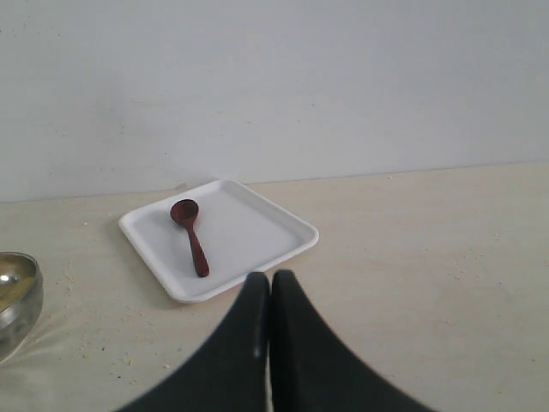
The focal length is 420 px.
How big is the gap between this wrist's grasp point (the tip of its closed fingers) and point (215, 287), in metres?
0.356

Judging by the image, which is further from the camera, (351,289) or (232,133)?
(232,133)

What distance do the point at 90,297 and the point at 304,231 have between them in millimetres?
261

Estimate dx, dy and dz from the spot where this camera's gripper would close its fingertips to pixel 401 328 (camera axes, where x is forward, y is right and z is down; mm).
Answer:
(266, 118, 96)

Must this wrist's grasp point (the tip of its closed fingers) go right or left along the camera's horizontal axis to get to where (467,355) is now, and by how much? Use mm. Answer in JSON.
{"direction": "right", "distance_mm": 161}

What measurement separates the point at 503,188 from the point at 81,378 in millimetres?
570

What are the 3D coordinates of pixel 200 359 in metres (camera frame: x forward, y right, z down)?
(0.074, -0.013, 0.030)

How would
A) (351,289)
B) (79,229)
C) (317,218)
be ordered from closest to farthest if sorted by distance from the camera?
(351,289), (317,218), (79,229)

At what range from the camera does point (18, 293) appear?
0.426 meters

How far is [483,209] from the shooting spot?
0.557 m

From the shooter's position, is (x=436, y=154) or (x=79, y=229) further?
(x=436, y=154)

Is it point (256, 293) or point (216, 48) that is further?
point (216, 48)

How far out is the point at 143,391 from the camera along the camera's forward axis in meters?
0.353

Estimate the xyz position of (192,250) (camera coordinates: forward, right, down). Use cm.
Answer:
(51.9, -9.8, 7.7)

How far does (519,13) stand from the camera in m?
0.569

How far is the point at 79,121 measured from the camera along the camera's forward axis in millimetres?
666

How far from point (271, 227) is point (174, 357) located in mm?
227

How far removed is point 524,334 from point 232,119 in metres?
0.463

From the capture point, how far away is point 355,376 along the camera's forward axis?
2.72 inches

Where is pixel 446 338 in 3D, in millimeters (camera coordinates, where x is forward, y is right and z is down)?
(372, 151, 131)

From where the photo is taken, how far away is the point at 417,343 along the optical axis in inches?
14.55

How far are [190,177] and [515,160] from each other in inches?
20.52

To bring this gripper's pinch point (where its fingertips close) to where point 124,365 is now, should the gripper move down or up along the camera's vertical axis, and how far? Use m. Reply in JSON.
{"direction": "down", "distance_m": 0.126}

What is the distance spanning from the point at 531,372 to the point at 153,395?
1.204 ft

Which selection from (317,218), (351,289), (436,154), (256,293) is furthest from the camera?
(436,154)

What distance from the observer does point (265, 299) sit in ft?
0.320

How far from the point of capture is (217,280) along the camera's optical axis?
47.5 cm
